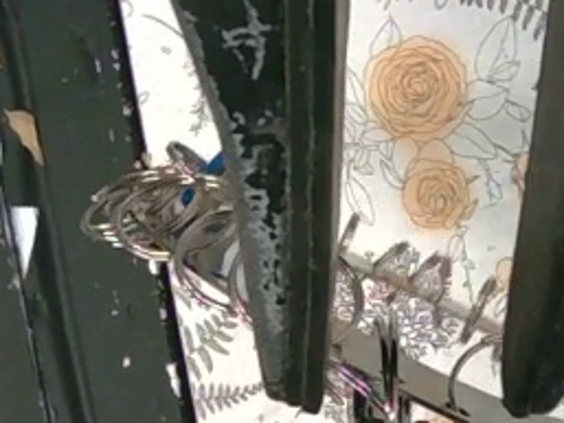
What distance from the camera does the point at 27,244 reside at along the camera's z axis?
1.370 feet

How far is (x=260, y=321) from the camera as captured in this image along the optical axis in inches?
4.33

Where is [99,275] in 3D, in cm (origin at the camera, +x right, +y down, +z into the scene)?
(-7.5, 2.8, 41.1)

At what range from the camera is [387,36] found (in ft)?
1.232

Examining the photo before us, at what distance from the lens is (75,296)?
414 millimetres

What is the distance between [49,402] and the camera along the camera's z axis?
0.418m

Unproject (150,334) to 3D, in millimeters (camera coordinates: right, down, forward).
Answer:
(-54, 52, 406)

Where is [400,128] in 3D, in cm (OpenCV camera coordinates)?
(4.7, -3.2, 37.5)

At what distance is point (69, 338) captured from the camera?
415 mm

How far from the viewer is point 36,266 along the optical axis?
418 millimetres

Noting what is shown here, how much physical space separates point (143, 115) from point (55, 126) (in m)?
0.039

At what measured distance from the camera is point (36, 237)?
41.7 centimetres

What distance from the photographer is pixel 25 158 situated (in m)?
0.417

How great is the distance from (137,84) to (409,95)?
0.367ft
